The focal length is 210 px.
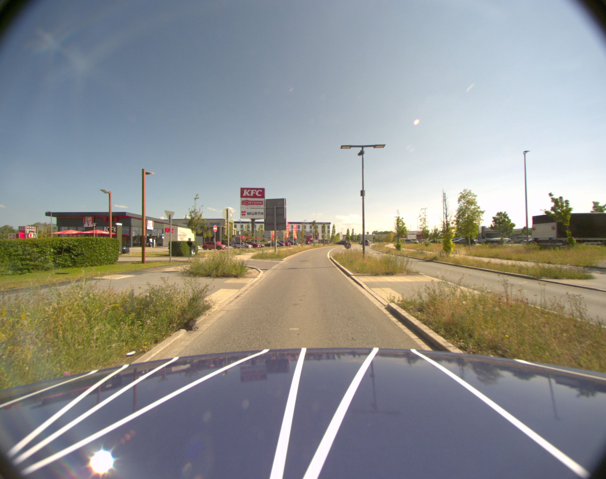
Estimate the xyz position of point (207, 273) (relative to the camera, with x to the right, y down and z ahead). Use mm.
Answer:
(-3954, 1303, 8677)

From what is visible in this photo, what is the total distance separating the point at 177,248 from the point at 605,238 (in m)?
39.2

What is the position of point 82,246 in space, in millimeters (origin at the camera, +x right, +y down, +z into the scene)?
(-10858, 205, 10425)

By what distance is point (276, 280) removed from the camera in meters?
9.05

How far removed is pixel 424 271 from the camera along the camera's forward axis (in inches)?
447

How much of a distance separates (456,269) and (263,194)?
2620 inches

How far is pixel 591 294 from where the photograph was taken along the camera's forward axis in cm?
672

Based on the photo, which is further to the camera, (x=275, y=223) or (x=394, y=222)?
(x=394, y=222)

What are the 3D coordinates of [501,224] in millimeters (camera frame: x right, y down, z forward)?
(24412, -2155, 26361)

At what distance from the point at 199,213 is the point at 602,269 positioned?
2875cm

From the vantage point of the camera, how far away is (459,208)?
80.5 feet

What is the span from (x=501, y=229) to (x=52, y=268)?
3924 centimetres

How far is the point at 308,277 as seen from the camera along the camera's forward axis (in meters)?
9.83

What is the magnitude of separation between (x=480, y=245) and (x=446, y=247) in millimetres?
18425

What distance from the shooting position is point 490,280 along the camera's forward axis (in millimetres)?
8932

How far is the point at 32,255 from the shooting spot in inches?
348

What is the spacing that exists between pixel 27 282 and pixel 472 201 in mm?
32755

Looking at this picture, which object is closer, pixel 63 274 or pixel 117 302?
pixel 117 302

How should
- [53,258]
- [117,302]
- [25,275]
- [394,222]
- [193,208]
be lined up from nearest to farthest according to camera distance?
[117,302] → [25,275] → [53,258] → [193,208] → [394,222]

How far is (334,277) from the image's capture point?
31.2 feet

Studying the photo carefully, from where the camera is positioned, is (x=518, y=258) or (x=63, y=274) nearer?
(x=63, y=274)

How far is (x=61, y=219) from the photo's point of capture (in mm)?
40587

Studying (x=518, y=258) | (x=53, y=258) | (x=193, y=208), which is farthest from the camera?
(x=193, y=208)
